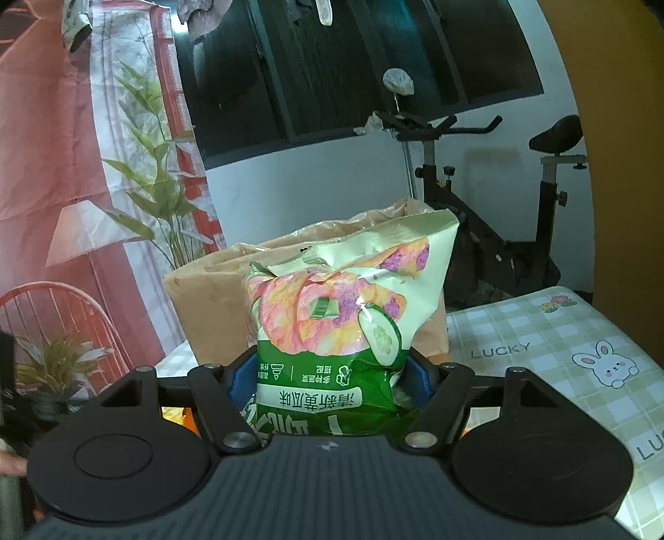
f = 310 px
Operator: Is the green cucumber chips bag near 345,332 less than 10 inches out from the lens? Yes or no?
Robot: Yes
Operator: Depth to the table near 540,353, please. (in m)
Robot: 0.34 metres
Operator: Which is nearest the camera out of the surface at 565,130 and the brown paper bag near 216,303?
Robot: The brown paper bag near 216,303
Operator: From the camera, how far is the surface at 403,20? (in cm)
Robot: 144 centimetres
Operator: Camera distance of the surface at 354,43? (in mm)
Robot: 1586 millimetres
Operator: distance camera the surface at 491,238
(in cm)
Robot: 109 centimetres
